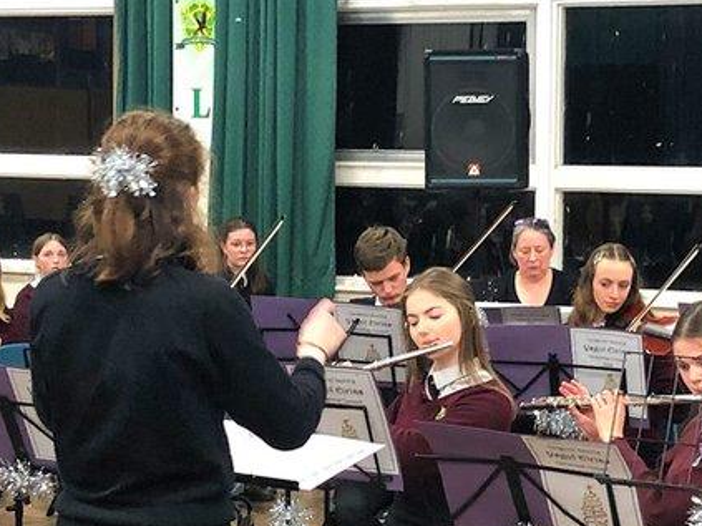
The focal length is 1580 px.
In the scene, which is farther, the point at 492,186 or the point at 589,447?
the point at 492,186

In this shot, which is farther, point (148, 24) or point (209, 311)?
point (148, 24)

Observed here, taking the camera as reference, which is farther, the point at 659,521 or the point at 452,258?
the point at 452,258

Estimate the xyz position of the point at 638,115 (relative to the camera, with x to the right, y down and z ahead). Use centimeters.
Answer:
(136, -70, 747)

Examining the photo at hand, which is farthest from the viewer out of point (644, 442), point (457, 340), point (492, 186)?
point (492, 186)

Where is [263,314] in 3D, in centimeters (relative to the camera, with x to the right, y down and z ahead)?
(-33, 20, 612)

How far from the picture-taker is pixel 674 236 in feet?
24.2

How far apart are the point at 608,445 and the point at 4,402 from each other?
4.92 feet

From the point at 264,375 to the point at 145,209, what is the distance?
1.06 ft

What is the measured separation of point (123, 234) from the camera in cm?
254

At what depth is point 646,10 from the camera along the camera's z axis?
742 centimetres

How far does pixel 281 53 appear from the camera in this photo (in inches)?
304

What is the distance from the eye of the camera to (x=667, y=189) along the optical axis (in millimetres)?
7311

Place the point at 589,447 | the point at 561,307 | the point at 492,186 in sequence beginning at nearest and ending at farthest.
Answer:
1. the point at 589,447
2. the point at 561,307
3. the point at 492,186

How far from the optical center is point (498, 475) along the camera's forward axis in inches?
129

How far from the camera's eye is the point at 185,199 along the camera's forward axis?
8.59 feet

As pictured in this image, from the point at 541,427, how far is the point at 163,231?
6.93 ft

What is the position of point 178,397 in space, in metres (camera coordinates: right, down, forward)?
(-0.27, 0.21, 2.55)

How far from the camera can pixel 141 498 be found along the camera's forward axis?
2.59 metres

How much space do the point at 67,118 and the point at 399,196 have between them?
6.74ft

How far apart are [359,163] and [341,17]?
2.41ft

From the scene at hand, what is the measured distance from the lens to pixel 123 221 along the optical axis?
8.34 ft

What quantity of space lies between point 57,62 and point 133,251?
6.50 m
